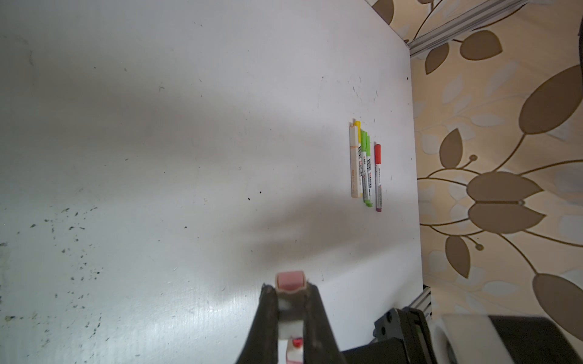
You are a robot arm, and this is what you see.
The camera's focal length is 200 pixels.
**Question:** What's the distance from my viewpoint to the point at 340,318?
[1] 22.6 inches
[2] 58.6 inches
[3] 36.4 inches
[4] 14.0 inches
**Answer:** 4

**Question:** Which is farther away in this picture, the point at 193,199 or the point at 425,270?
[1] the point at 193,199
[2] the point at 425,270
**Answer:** 2

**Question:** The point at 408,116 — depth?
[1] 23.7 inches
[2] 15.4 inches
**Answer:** 1

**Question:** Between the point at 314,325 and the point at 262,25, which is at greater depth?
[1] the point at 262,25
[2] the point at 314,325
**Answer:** 1

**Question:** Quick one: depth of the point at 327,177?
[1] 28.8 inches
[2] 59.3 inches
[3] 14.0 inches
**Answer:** 3

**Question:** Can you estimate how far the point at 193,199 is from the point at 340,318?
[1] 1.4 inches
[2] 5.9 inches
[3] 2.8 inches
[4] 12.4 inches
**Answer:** 4

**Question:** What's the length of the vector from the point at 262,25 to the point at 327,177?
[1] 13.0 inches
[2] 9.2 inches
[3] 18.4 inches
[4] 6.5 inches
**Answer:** 2

